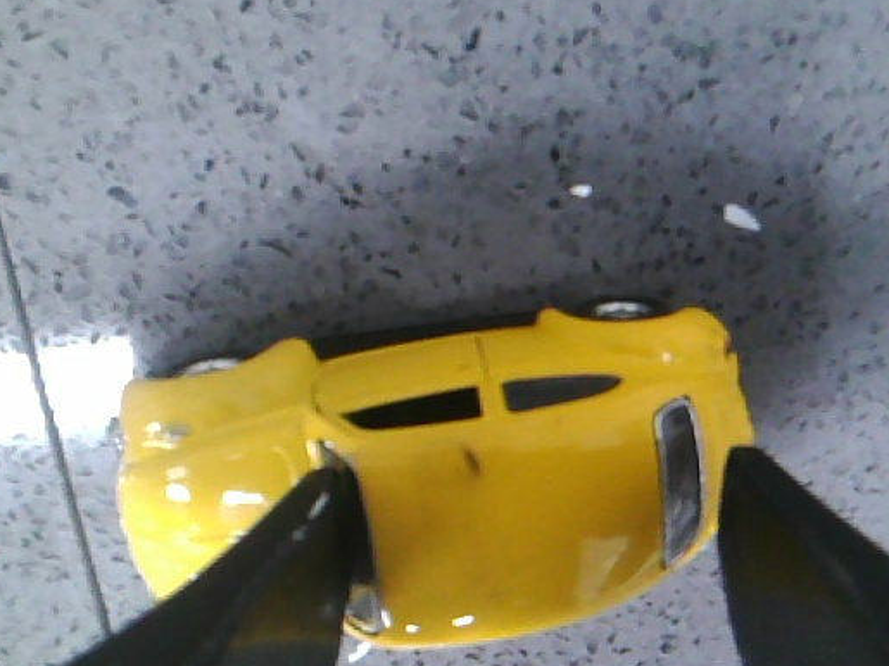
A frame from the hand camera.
What lateral and vertical jog brings the TCP onto the line toward the yellow beetle at (537, 464) (centimetres)? Roughly is fine. Answer: Left by 0 cm, up by 1 cm
